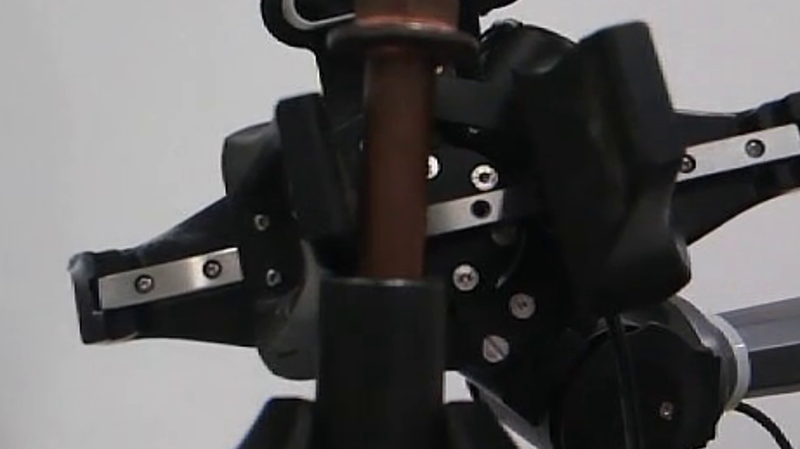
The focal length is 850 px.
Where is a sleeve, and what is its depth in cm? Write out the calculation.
Location: (375, 409)
Edges: (316, 409), (441, 412)
Span in the image = sqrt((441 - 316)^2 + (412 - 409)^2) = 125 px
Actual span ≈ 1.6 cm
Distance from the camera = focal length * actual span / span in the image = 850 * 1.6 / 125 = 10.9 cm
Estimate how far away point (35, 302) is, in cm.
80.9
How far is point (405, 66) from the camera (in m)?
0.11
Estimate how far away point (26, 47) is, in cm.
79.0
